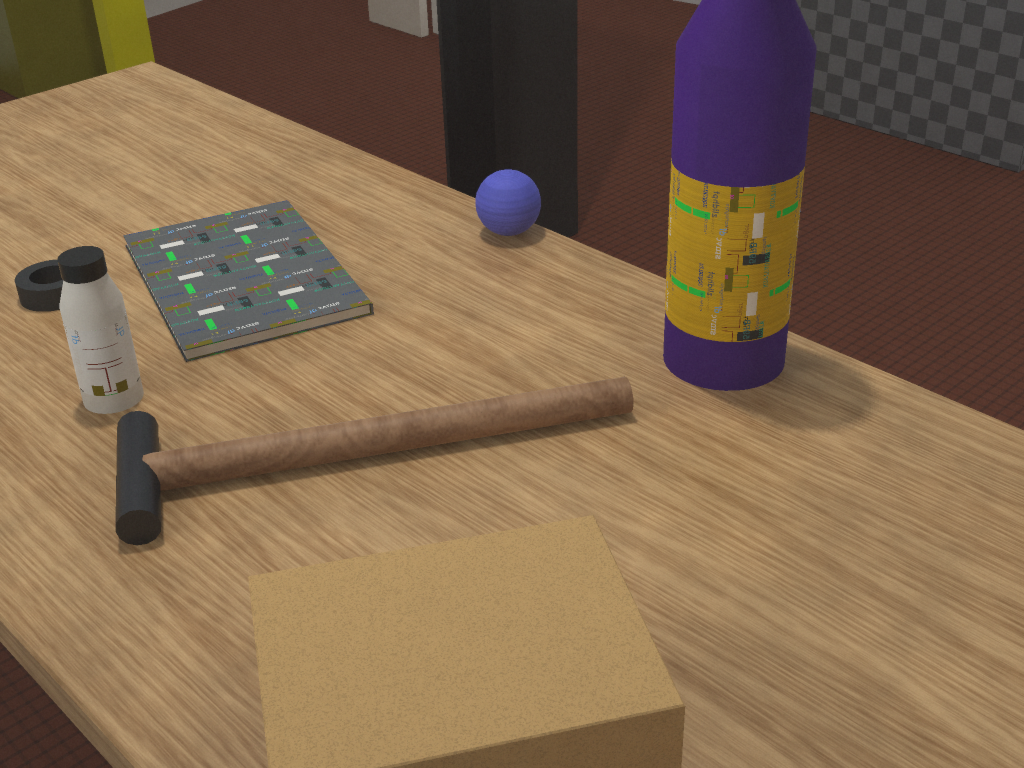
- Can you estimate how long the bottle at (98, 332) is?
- 118 mm
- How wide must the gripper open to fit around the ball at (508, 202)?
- 55 mm
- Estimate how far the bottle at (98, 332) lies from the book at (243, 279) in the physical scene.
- 192 mm
